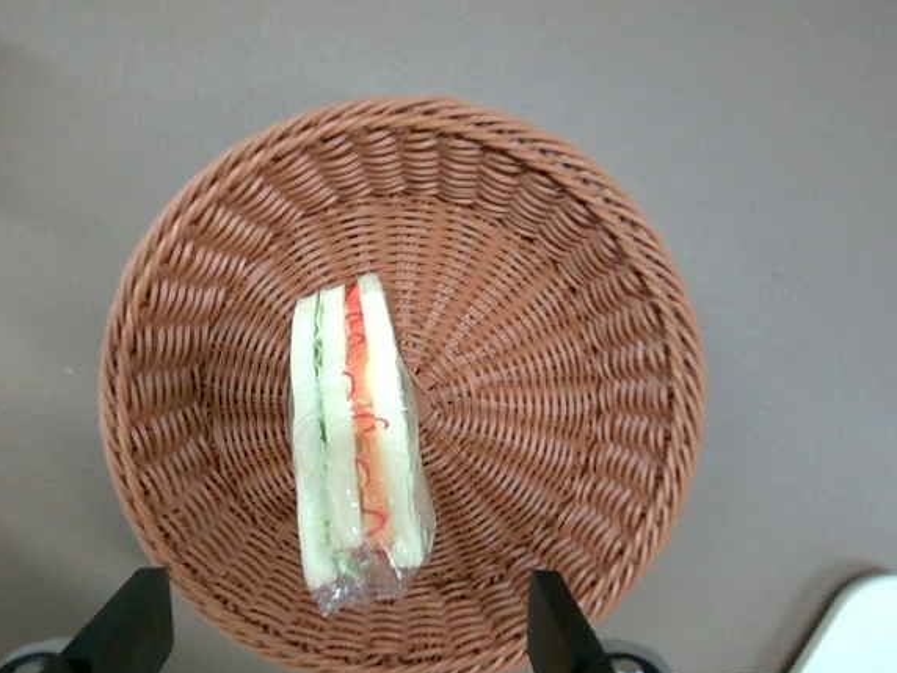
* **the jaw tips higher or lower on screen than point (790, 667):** higher
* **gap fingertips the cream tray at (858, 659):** 15 inches
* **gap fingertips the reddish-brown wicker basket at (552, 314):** 8 inches
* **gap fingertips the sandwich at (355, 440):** 4 inches
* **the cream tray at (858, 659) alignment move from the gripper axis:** 12 inches to the right / 6 inches down
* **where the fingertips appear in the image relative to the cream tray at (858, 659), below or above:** above
